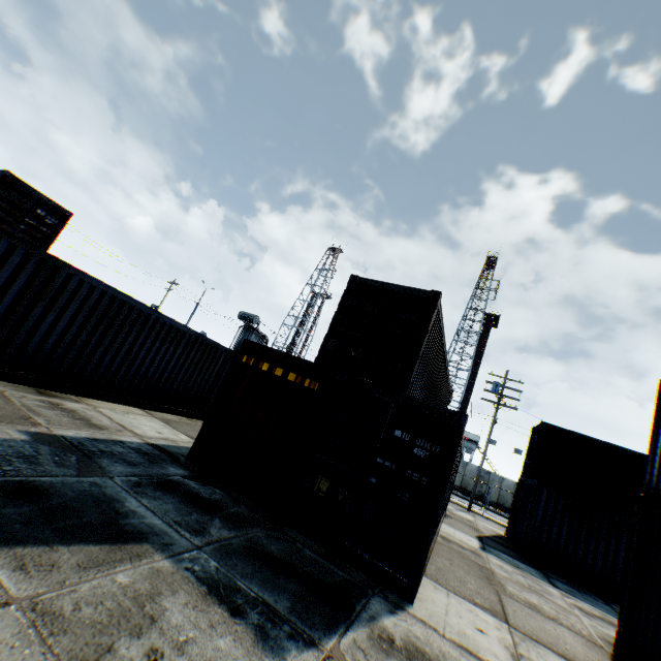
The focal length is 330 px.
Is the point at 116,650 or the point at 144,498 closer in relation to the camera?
the point at 116,650

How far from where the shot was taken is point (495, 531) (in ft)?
56.8

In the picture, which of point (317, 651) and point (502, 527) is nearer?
point (317, 651)

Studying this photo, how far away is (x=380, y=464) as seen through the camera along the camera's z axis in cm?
597

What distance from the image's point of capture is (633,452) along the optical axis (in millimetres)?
15227

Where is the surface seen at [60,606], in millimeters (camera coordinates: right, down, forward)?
(-2059, 2106, 2520)

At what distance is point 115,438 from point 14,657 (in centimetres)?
537

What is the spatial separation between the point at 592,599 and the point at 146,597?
14.3 m

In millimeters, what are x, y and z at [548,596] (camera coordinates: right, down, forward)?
(5850, 7123, 8852)

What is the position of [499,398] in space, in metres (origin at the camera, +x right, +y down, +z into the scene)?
(11.80, 4.73, 23.09)

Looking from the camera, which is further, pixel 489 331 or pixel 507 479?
pixel 489 331

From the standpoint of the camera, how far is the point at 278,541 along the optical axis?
5227 mm

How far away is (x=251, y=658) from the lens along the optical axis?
9.15 ft

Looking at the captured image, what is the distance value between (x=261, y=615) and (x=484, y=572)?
7.71 metres

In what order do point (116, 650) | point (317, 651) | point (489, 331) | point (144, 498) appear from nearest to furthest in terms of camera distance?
point (116, 650) < point (317, 651) < point (144, 498) < point (489, 331)

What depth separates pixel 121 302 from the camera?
9.32 m

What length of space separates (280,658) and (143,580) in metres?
1.46

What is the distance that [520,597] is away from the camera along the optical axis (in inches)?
302

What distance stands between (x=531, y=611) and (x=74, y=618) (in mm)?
8540

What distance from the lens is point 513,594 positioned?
771 cm

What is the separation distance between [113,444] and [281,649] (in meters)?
5.11

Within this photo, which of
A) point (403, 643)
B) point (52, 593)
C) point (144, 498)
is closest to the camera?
point (52, 593)

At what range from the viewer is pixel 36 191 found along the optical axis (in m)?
14.0
